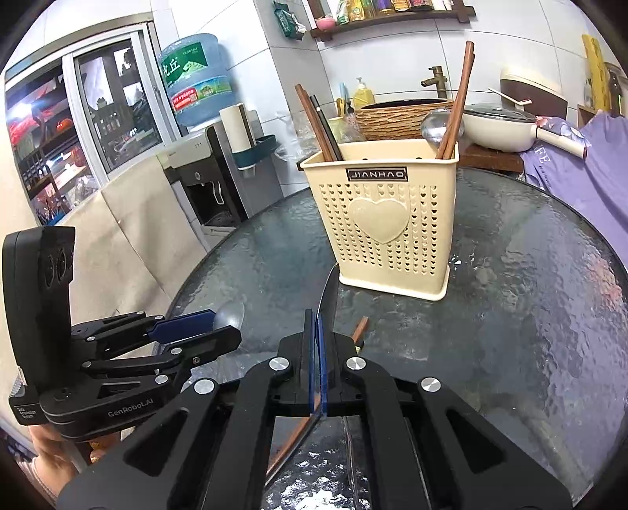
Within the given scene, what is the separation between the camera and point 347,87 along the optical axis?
980 millimetres

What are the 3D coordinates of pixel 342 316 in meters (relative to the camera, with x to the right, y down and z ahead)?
(0.032, 0.071, 0.261)

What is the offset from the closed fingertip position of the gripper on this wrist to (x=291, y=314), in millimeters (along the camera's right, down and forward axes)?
(-28, 38, 154)

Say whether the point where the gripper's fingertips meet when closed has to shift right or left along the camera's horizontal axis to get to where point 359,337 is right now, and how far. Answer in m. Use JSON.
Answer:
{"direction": "right", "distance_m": 0.045}

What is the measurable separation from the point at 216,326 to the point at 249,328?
0.12m

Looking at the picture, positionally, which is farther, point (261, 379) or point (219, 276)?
point (219, 276)

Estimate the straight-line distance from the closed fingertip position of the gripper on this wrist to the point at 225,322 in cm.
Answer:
7.8

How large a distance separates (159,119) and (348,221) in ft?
3.62

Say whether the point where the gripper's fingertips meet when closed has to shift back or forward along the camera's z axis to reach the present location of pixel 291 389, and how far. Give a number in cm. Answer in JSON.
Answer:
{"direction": "back", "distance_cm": 5.8}

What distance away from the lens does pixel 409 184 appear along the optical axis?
0.571 feet

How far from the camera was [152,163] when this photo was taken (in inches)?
32.11

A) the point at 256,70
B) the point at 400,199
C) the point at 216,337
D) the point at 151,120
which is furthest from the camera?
the point at 151,120

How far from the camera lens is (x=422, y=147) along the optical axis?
0.21m

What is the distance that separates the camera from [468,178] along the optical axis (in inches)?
17.53

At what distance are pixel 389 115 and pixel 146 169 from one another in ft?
3.14

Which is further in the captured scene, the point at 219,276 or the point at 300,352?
the point at 219,276

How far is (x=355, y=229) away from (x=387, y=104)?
904mm

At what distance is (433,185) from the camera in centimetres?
16.5

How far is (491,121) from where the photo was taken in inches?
18.29

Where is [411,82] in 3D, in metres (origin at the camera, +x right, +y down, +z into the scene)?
(0.440, -0.771, 0.827)

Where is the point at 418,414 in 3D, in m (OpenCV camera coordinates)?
(0.034, 0.052, 0.059)

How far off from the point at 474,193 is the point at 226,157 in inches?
30.44

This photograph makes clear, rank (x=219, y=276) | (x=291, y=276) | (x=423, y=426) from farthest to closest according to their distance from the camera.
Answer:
(x=219, y=276) → (x=291, y=276) → (x=423, y=426)

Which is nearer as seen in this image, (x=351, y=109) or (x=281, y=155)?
(x=281, y=155)

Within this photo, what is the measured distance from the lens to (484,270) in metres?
0.25

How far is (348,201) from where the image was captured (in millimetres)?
217

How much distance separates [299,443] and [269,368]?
14.5cm
